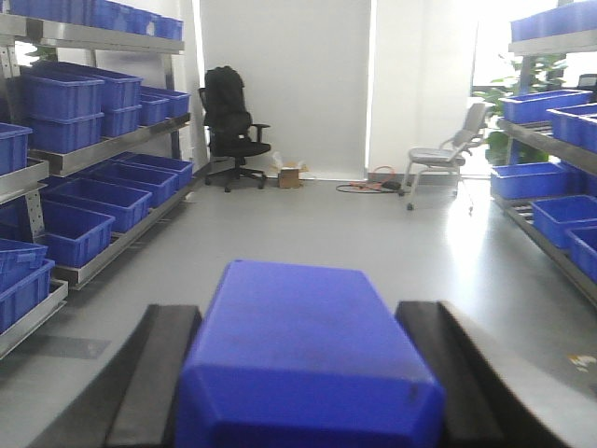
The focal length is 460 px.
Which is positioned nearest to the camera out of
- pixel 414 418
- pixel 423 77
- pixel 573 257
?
pixel 414 418

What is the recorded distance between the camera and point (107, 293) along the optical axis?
2.289 metres

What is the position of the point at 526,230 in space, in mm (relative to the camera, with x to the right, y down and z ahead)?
(1357, 128, 2711)

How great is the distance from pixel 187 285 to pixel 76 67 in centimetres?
128.0

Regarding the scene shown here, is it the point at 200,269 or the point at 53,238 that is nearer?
the point at 53,238

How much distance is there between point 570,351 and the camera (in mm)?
1856

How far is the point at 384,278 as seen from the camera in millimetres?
2505

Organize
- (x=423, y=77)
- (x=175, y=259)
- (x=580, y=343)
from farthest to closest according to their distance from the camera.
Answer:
(x=423, y=77) → (x=175, y=259) → (x=580, y=343)

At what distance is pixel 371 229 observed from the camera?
3.238 m

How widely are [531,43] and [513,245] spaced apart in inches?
49.48

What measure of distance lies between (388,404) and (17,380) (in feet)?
6.481

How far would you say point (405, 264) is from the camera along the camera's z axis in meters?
2.669

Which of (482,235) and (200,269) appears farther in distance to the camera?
(482,235)

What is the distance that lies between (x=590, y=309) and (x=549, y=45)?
1.457m

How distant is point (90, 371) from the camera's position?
172.1cm

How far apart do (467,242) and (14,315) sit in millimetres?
2505

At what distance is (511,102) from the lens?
3.091m

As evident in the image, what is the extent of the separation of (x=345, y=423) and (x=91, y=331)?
7.055ft

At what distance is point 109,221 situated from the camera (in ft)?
7.381

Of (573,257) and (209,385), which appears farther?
(573,257)

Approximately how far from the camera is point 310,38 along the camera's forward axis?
4235 millimetres

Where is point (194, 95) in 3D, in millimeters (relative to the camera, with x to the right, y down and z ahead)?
(-933, -1036, 4211)

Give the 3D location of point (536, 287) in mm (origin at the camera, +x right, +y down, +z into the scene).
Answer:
(1245, 407, 2381)
